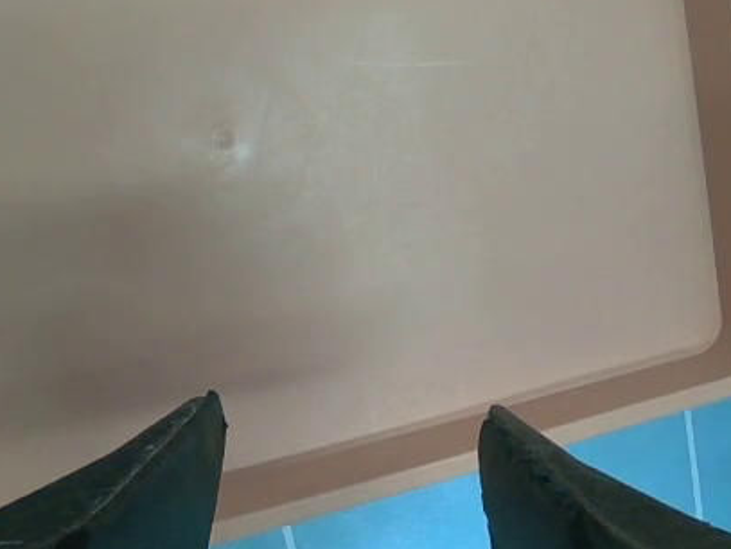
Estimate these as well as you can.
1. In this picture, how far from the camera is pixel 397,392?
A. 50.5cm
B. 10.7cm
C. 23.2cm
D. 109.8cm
C. 23.2cm
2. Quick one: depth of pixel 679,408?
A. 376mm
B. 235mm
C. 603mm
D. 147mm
B. 235mm
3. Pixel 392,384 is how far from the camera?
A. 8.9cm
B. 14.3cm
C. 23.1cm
C. 23.1cm
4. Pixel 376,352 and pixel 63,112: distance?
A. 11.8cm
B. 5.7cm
A. 11.8cm
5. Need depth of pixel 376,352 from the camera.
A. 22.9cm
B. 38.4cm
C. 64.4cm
A. 22.9cm
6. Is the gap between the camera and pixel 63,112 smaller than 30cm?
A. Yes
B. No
A. Yes
